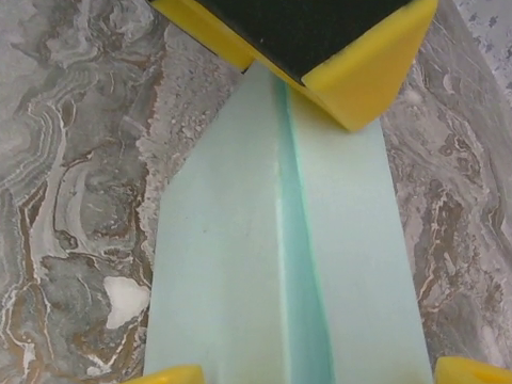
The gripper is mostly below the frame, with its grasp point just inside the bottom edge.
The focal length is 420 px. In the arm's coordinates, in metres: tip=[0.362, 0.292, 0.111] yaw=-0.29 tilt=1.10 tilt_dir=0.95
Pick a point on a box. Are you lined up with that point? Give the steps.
Box: pixel (238, 244)
Spot straight below the gripper: (318, 381)
Offset right in the image: about -0.018 m
Offset up in the image: about 0.035 m
Image right, in the arm's axes = (cos(yaw), sin(yaw)) = (cos(-0.29), sin(-0.29)) = (0.958, -0.286)
Image up, in the arm's axes = (-sin(yaw), cos(yaw)) = (0.286, 0.958)
Move = offset right * image right + offset up * image up = -0.018 * (0.958, -0.286) + 0.035 * (0.286, 0.958) = (-0.007, 0.039) m
Goal = tip + move = (0.362, 0.292) + (-0.007, 0.039) = (0.355, 0.331) m
Length of the move = sqrt((-0.007)^2 + 0.039^2) = 0.040 m
Lined up (within 0.02 m)? 0.040 >= 0.02, so no
